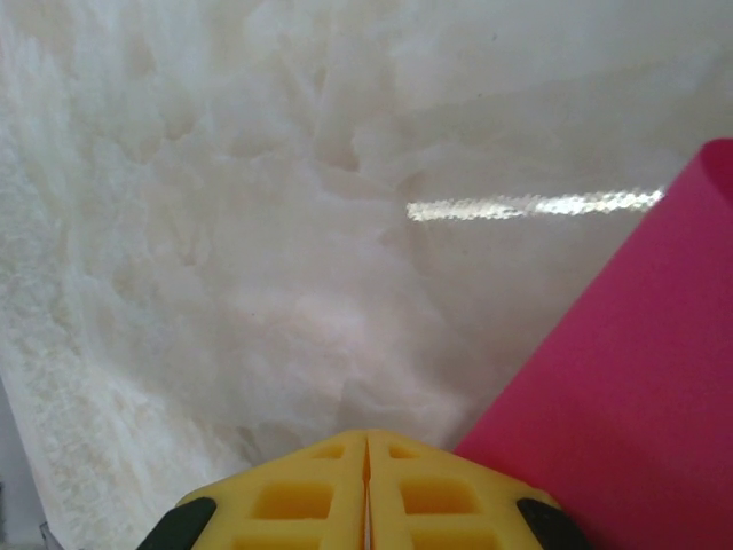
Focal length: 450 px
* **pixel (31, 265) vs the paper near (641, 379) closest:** paper near (641, 379)
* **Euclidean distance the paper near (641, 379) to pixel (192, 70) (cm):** 14.1
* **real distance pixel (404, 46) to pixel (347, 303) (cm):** 6.2
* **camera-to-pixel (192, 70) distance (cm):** 13.6
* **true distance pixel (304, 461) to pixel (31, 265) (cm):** 32.1
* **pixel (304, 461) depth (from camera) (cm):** 7.5
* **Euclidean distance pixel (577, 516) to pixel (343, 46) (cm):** 10.0
